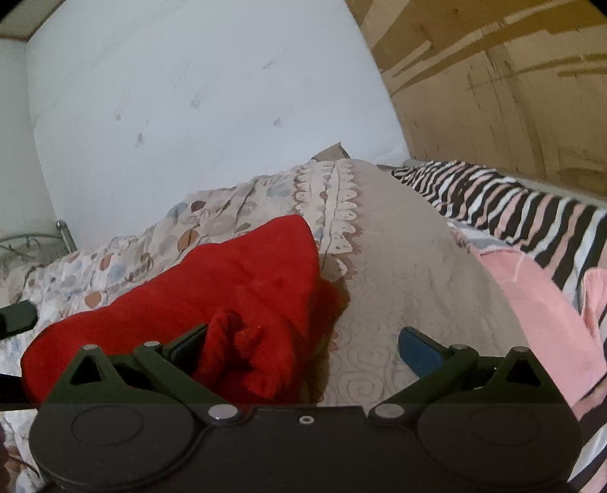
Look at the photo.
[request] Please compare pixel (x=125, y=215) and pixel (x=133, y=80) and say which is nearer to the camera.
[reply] The closer one is pixel (x=133, y=80).
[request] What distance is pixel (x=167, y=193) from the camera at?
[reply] About 1.475m from the camera.
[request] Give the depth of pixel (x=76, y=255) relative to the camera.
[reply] 0.760m from the camera.
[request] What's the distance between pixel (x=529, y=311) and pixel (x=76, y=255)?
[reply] My estimate is 1.148m.
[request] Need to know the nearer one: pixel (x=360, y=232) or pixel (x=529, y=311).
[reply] That's pixel (x=529, y=311).
